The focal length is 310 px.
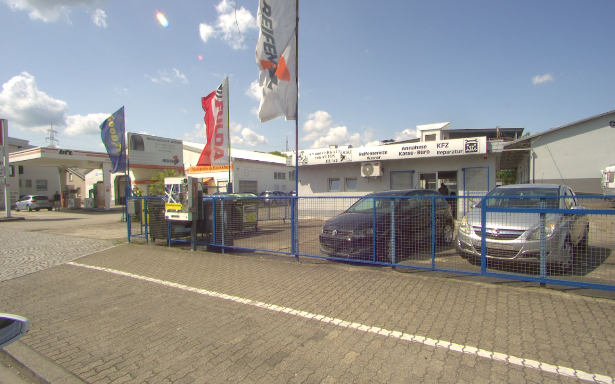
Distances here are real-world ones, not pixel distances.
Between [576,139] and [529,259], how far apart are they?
2948 cm

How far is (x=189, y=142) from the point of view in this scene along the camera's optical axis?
39725mm

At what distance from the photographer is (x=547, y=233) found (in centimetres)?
420

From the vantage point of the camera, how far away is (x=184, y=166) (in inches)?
437

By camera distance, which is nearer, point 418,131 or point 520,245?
point 520,245

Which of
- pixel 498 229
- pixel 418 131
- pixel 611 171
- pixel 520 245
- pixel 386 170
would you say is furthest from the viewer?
pixel 418 131

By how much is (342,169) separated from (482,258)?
35.7 ft

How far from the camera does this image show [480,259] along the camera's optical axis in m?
5.44

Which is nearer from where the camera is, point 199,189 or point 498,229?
point 498,229

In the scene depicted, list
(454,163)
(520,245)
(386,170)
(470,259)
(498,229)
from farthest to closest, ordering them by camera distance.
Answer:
(386,170)
(454,163)
(470,259)
(520,245)
(498,229)

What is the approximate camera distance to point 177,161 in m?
10.9

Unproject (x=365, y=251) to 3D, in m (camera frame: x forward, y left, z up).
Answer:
(6.12, -1.13, -1.00)

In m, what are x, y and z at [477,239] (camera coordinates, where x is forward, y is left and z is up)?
(5.48, -2.96, -0.69)

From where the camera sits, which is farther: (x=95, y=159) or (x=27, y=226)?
(x=95, y=159)

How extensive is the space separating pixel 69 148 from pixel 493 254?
1195 inches

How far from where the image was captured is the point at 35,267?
6.52 metres

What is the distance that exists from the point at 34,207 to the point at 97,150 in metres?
8.85

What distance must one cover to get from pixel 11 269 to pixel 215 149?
25.3 feet

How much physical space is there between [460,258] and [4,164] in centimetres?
2637

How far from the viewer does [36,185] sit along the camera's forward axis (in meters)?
48.3

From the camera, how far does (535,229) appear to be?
16.3ft

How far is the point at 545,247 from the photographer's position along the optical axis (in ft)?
15.8

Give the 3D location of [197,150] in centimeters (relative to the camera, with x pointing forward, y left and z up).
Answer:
(3256, 1141, 474)
